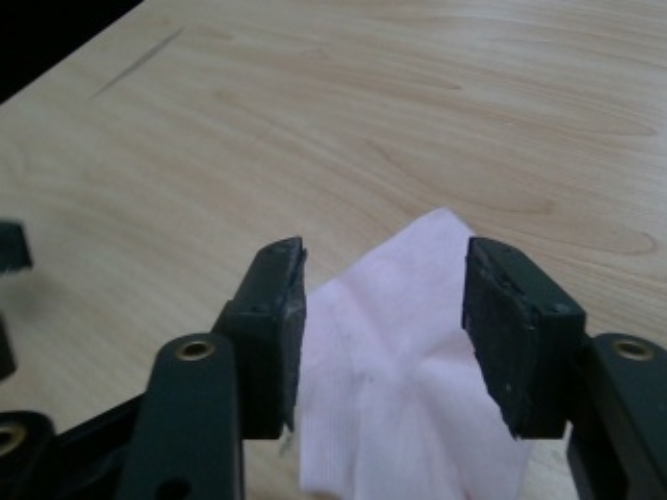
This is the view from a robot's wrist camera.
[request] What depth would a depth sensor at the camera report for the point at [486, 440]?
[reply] 0.149 m
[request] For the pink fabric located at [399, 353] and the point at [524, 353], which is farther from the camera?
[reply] the pink fabric located at [399, 353]
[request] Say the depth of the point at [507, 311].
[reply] 0.078 m
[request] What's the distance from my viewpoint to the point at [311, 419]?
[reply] 0.166 m
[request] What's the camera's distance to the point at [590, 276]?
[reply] 0.174 m
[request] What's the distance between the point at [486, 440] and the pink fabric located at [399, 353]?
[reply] 0.043 m
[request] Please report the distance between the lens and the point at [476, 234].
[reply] 0.195 m
